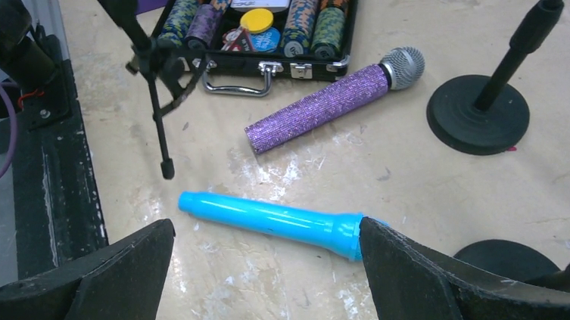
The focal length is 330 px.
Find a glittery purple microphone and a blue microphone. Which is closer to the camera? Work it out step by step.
Glittery purple microphone: at (362, 87), depth ≈ 39.6 cm
Blue microphone: at (324, 230), depth ≈ 33.0 cm
Depths: 33.0 < 39.6
Answer: blue microphone
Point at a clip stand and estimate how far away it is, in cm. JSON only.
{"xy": [478, 109], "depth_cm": 38.1}
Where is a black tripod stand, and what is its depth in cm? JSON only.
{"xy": [160, 56], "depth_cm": 29.4}
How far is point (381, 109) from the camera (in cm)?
42.3
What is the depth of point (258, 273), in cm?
35.8
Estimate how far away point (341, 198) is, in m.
0.380
